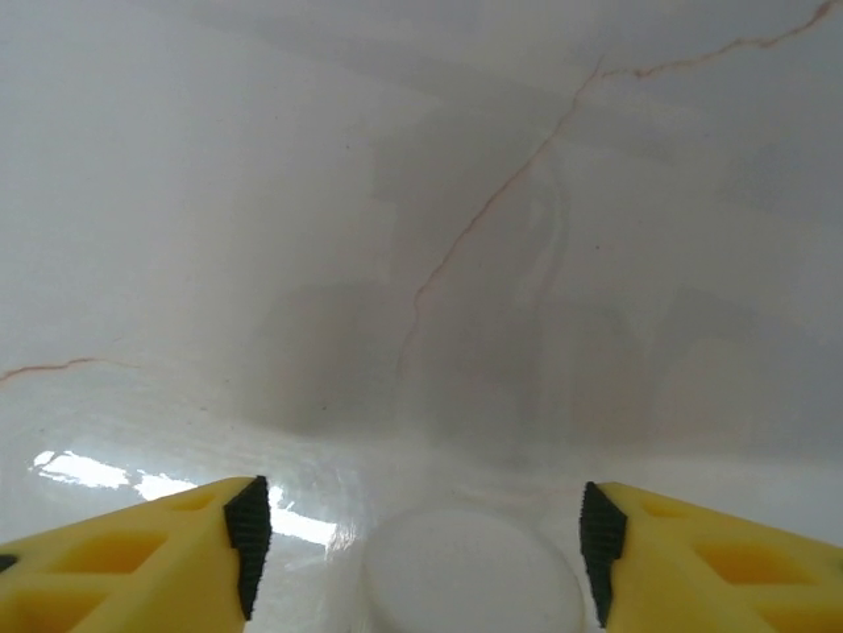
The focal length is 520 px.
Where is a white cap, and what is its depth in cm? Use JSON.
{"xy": [445, 570], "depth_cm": 11.1}
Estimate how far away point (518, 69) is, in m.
0.085
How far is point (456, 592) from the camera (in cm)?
11.1
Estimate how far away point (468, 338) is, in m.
0.098
